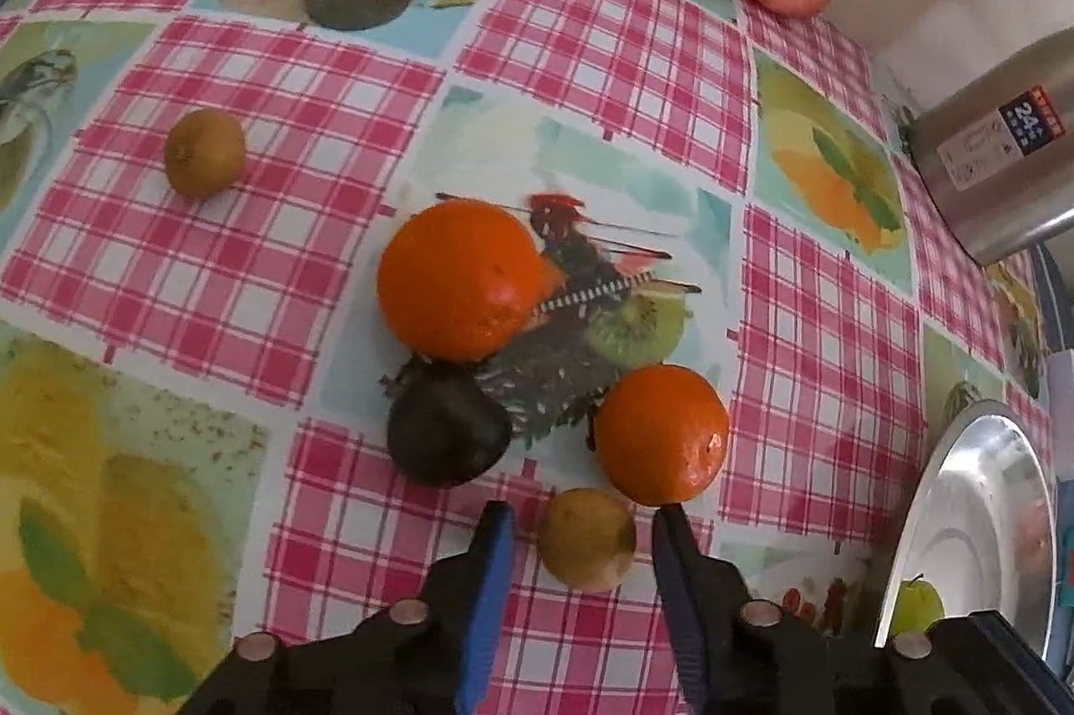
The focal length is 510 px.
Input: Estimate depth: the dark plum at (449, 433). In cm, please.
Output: approximately 10.9 centimeters
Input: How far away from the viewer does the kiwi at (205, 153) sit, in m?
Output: approximately 0.096 meters
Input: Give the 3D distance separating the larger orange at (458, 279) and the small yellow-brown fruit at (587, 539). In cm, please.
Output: approximately 6.6 centimeters
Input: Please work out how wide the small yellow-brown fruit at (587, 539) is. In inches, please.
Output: approximately 1.0 inches
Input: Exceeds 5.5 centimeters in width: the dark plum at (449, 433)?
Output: no
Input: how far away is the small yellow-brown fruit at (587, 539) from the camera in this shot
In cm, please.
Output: approximately 11.6 centimeters
